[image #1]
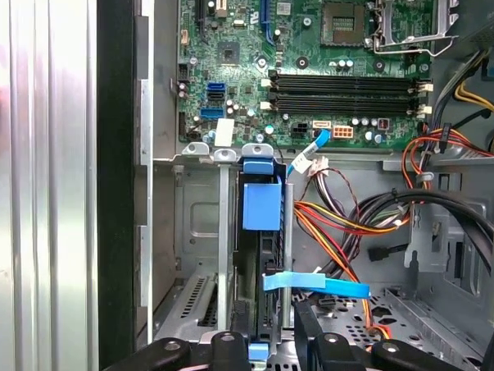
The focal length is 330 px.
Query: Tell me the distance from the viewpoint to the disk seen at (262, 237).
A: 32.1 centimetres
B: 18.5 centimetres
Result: B
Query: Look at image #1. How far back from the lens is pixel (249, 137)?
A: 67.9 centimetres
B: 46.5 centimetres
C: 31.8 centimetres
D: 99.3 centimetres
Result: C
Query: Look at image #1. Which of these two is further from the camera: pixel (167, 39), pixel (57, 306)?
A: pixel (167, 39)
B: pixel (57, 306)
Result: B
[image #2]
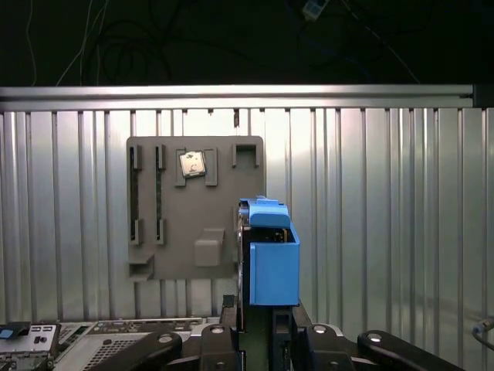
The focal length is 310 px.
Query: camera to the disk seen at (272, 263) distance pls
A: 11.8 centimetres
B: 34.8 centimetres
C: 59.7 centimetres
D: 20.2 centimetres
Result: A
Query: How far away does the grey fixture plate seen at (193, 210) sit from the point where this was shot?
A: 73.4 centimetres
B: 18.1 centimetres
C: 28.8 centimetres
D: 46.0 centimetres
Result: D
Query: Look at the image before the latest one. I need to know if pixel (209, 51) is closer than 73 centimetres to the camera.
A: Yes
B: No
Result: A
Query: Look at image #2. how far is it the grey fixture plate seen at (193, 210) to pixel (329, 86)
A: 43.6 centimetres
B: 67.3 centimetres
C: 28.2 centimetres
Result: C
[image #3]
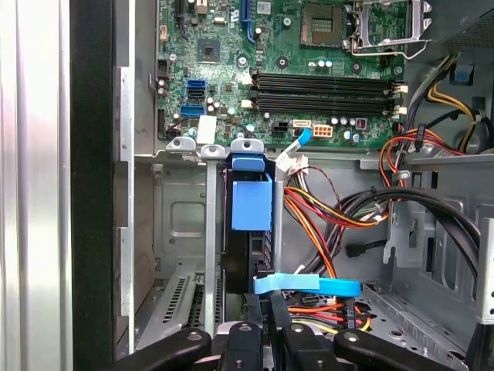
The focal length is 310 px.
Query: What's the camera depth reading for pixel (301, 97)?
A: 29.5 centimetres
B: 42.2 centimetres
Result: A
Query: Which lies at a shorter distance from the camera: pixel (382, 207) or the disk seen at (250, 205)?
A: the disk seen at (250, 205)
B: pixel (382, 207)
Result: A
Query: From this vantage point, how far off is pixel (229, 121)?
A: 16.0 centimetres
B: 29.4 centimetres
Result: B
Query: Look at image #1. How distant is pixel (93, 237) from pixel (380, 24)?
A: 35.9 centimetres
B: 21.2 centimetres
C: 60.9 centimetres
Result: A
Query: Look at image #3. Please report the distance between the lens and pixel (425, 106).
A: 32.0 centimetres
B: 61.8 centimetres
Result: A
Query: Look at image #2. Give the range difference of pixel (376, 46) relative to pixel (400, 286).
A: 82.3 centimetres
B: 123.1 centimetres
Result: A
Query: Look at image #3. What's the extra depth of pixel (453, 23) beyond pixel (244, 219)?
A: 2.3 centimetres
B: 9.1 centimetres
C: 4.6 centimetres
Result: B
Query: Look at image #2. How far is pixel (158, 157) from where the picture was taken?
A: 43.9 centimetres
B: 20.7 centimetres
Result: A
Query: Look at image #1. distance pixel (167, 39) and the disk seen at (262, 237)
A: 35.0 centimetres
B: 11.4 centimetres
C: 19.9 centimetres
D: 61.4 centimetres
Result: C
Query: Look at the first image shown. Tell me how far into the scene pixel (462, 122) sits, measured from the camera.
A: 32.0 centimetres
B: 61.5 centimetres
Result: A
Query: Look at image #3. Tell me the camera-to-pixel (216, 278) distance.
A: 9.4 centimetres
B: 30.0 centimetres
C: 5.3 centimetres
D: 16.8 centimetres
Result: D
